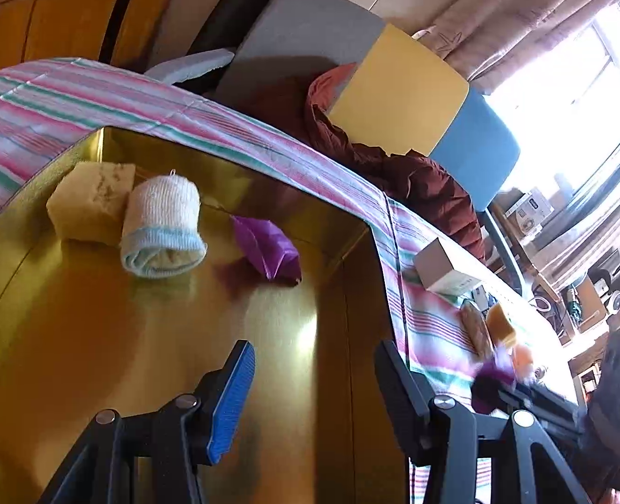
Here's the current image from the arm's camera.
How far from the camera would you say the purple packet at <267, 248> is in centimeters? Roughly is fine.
19 cm
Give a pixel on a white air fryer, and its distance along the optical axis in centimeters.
not found
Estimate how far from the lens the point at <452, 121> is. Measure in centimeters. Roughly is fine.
85 cm
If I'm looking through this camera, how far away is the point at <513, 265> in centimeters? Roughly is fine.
81 cm
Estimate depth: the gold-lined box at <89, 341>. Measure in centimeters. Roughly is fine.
13 cm
